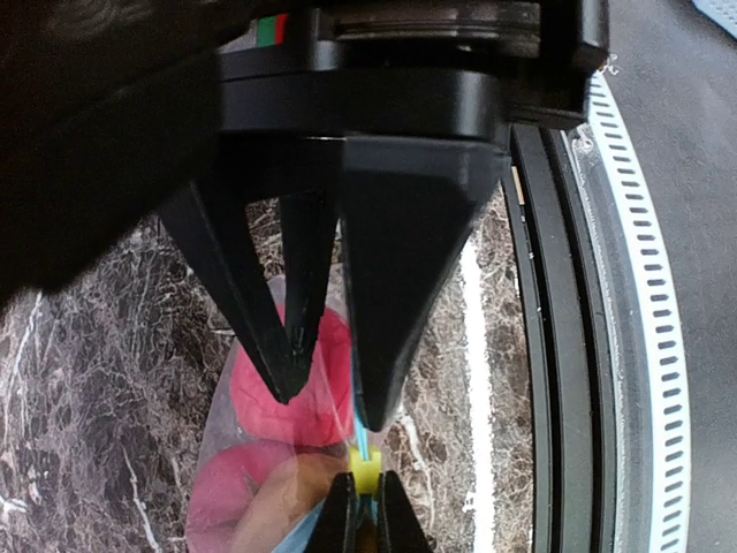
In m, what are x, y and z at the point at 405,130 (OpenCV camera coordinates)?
(0.006, -0.020, 0.051)

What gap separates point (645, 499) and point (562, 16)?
0.893ft

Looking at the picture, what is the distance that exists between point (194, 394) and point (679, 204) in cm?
37.1

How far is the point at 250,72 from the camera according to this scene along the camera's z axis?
57mm

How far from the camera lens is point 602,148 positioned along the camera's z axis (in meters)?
0.25

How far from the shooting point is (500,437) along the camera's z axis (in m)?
0.20

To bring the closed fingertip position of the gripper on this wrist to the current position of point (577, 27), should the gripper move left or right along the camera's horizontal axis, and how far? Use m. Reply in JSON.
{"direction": "right", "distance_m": 0.026}

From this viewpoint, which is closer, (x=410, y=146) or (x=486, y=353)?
(x=410, y=146)

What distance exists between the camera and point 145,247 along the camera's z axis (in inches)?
9.19

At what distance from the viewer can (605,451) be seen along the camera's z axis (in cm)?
19.1

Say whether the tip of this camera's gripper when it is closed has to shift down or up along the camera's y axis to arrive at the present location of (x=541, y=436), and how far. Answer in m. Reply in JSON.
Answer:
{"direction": "down", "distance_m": 0.036}

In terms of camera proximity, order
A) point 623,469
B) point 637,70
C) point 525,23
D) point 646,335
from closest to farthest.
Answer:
point 525,23, point 623,469, point 646,335, point 637,70

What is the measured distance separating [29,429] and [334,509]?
26.5 centimetres

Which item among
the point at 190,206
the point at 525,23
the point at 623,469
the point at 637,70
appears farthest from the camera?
the point at 637,70

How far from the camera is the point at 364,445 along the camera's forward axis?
9.4cm

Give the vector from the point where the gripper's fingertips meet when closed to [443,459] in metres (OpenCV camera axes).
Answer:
(0.044, 0.044, 0.103)

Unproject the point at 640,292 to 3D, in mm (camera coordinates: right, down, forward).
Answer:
(188, 9, 217)

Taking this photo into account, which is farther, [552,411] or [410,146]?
[552,411]

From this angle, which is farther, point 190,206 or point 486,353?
point 486,353

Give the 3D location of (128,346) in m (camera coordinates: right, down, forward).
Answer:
(-0.143, 0.042, 0.215)

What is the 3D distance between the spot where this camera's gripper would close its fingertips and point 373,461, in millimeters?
8

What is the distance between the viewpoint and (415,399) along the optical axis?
205 mm

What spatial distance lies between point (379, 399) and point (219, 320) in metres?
0.16

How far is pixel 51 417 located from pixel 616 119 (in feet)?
1.58

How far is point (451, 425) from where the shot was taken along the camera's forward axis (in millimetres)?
201

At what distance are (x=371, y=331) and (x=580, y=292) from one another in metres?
0.20

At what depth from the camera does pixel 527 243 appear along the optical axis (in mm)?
233
